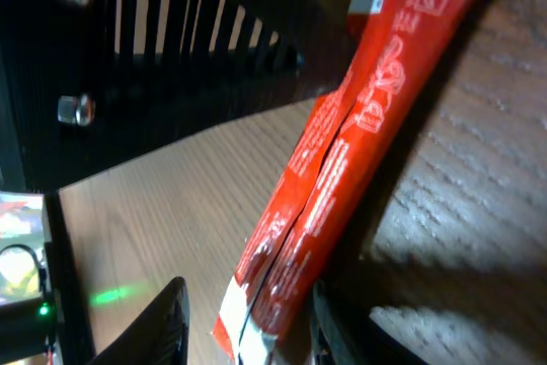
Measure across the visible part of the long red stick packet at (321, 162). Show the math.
Actual size: about 2.1 cm
Edges: (296, 148), (366, 187)
Size in the image = sqrt((366 - 296)^2 + (187 - 148)^2) = 80 px
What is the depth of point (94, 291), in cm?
32.9
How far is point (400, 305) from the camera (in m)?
0.08
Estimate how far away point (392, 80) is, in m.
0.07
